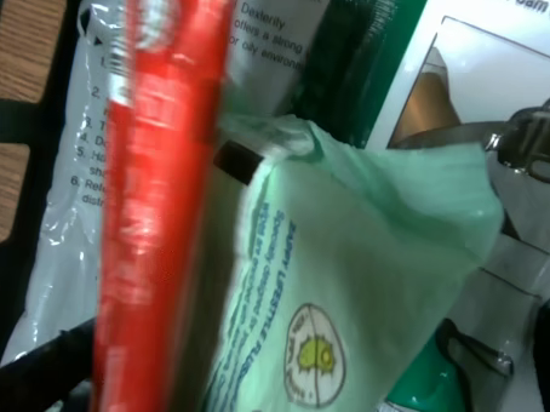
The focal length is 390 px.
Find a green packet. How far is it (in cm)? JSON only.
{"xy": [368, 228], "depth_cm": 6.9}
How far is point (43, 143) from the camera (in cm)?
9.5
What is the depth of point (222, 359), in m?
0.068
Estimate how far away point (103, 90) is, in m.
0.092
